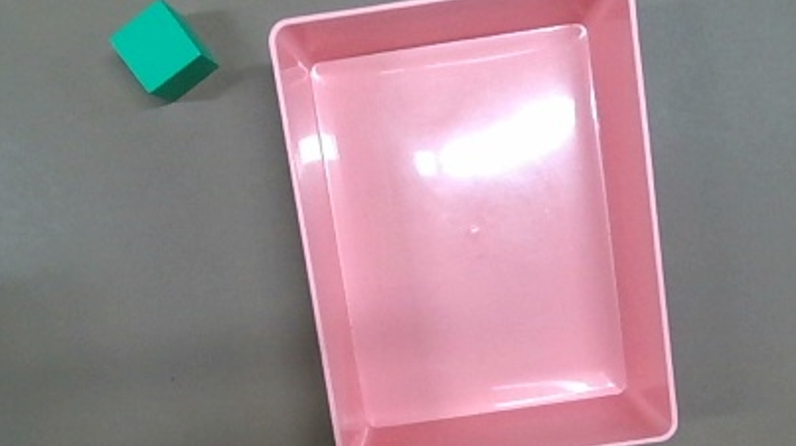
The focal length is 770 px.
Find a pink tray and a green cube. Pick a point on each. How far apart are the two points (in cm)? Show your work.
Pink tray: at (467, 129), depth ~ 59.9 cm
Green cube: at (159, 48), depth ~ 54.7 cm
Difference in the image plane ~ 22.9 cm
Depth difference = 59.9 - 54.7 = 5.2 cm
Total distance = sqrt(difference in the image plane**2 + depth difference**2) = sqrt(22.9**2 + 5.2**2) = 23.5 cm
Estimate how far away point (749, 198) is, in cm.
60.6
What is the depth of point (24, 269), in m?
0.62
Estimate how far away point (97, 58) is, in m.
0.60
